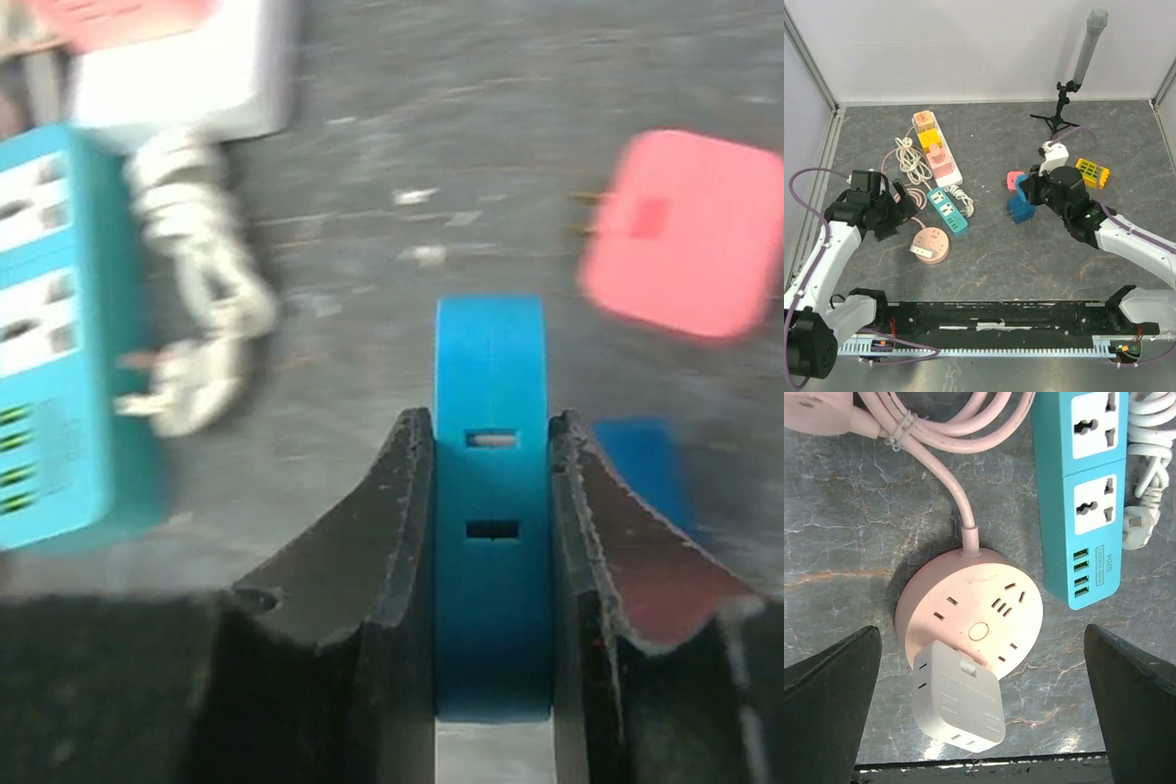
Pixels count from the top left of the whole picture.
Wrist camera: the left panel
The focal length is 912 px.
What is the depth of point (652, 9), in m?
0.334
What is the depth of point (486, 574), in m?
0.120
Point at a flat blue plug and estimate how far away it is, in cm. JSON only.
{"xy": [490, 492], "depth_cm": 12.5}
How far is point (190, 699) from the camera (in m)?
0.034
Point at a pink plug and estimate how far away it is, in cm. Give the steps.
Location: (690, 234)
Edge pixels: (665, 327), (719, 140)
Size in the image = sqrt((719 - 665)**2 + (327 - 140)**2) = 195 px
Real size ~ 6.5 cm
Depth = focal length * real size / size in the image = 912 * 6.5 / 195 = 30.4 cm
